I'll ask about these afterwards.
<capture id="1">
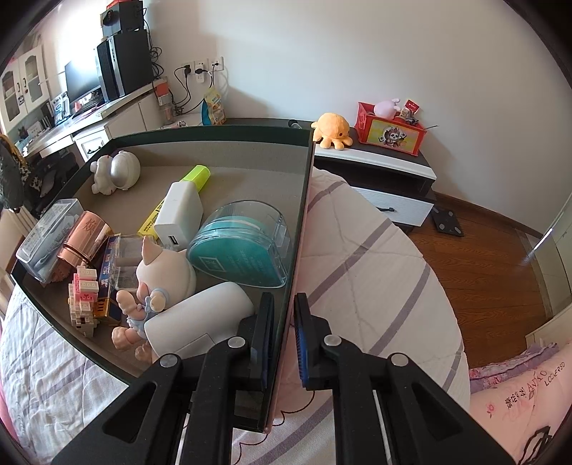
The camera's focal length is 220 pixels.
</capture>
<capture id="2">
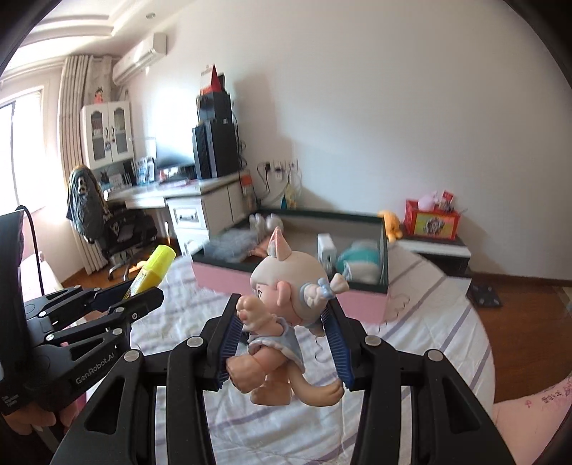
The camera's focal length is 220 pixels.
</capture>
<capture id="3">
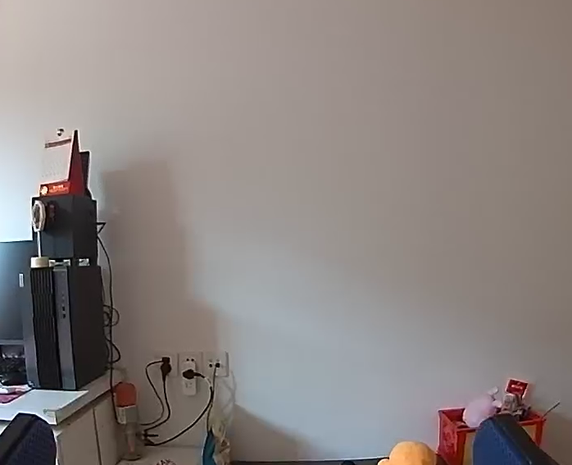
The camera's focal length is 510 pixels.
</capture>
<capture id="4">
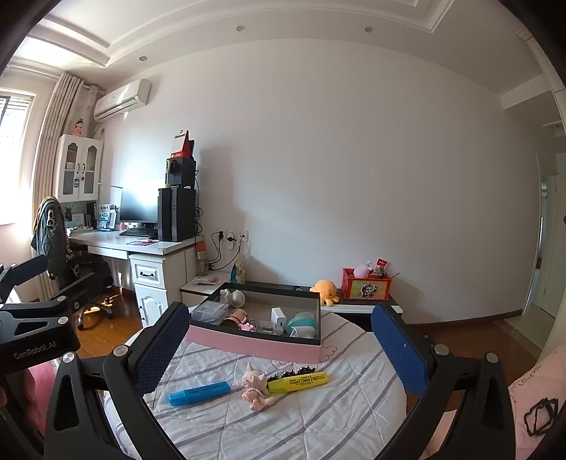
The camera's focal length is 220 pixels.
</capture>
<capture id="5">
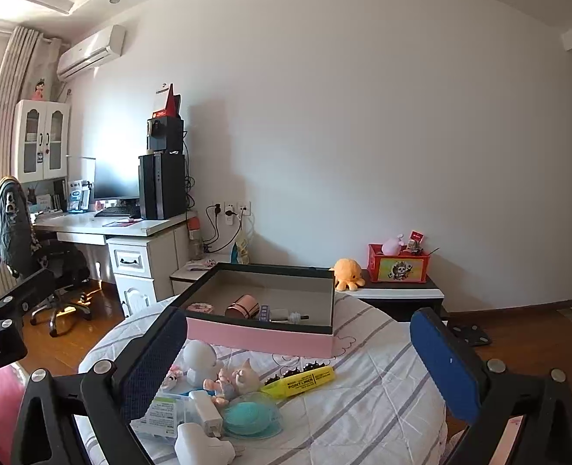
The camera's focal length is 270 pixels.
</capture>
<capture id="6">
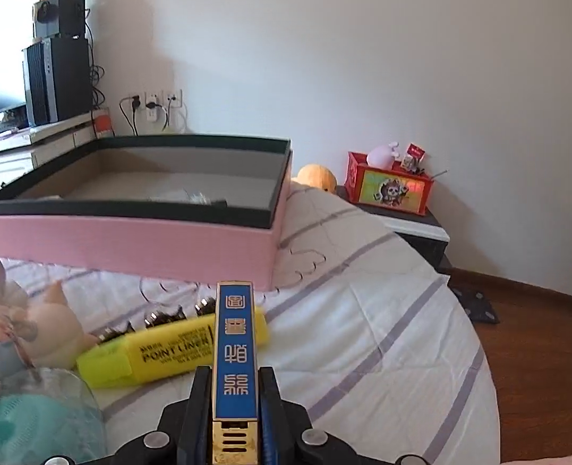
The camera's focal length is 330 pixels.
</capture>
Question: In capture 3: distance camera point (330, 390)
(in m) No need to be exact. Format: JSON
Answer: {"estimate_m": 1.63}

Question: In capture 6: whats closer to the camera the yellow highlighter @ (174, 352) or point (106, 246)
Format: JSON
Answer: {"estimate": "yellow highlighter @ (174, 352)"}

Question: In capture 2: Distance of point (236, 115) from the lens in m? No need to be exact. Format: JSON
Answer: {"estimate_m": 1.37}

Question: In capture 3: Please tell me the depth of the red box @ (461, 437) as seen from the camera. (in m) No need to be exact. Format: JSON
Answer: {"estimate_m": 1.41}

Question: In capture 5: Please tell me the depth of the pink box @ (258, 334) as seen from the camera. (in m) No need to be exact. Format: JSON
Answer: {"estimate_m": 0.39}

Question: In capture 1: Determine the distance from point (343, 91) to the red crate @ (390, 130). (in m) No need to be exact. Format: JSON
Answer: {"estimate_m": 0.32}

